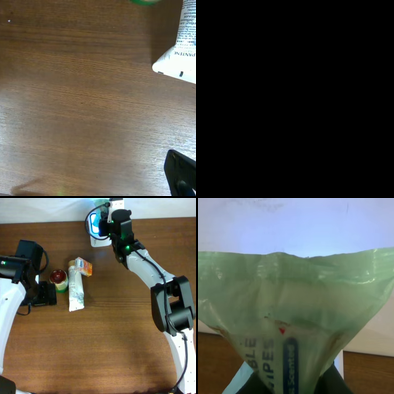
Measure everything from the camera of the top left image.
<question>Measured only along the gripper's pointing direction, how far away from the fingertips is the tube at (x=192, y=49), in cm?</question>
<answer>12.8</answer>
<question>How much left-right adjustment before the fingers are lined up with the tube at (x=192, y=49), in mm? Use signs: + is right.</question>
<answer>126</answer>
